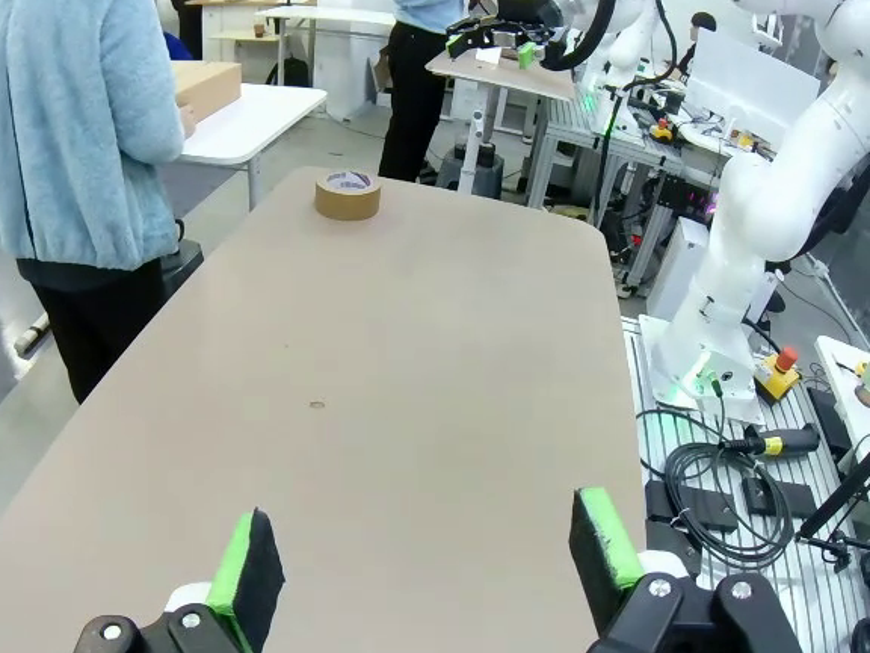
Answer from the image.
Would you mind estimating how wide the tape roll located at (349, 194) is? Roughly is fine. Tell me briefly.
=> I'd estimate 4 in.
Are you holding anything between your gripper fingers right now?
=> No, there is nothing between my gripper fingers.
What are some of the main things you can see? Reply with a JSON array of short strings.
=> ["table", "roll of tape", "gripper fingers", "white robot arm", "coiled black cable", "cardboard box", "people"]
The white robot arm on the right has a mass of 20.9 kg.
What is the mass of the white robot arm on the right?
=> The white robot arm on the right has a mass of 20.9 kg.
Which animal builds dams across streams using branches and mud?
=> The beaver
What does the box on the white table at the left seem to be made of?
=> Brown cardboard
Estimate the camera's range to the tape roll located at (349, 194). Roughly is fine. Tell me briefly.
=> I'd estimate 32 in.
